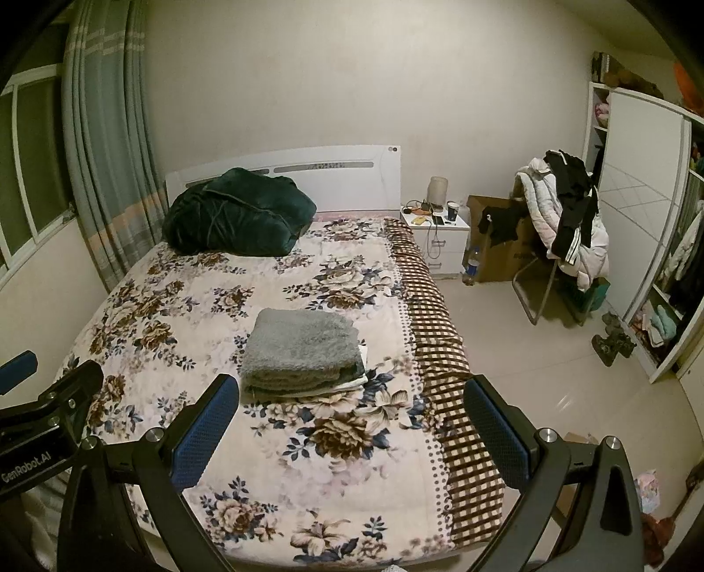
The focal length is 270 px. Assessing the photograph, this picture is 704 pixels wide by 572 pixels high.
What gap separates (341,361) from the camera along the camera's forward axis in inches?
27.01

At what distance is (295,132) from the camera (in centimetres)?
159.8

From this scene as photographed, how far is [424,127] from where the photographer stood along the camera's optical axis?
156.5 centimetres

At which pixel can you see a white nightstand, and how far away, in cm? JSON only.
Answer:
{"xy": [438, 238], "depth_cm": 178.7}

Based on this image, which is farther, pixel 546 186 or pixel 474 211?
pixel 474 211

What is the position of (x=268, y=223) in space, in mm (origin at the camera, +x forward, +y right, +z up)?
(1392, -437, 410)

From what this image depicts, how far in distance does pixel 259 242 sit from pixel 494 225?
4.924ft

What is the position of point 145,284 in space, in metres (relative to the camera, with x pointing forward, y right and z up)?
(1.192, -1.129, 0.082)

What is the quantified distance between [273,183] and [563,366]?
2.244 m

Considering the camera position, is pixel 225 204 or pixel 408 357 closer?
pixel 408 357

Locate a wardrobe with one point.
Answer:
(638, 211)

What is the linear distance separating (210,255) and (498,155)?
6.983 ft

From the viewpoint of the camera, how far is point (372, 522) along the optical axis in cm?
47.8

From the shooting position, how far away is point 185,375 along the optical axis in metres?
0.779

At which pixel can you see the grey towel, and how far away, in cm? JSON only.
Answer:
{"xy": [304, 348], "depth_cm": 70.6}

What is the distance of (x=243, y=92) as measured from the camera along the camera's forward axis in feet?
4.487

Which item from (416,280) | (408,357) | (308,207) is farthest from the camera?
(308,207)

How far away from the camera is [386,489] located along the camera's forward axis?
1.742ft

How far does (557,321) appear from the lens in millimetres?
1628

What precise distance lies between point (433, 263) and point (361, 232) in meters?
0.653
